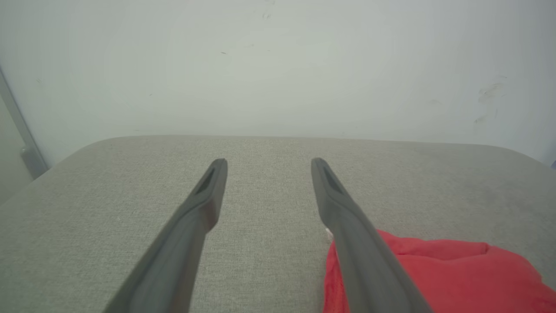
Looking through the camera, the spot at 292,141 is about 0.479 m away.
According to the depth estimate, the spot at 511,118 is 0.697 m from the camera.
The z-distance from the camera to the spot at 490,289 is 0.174 m.
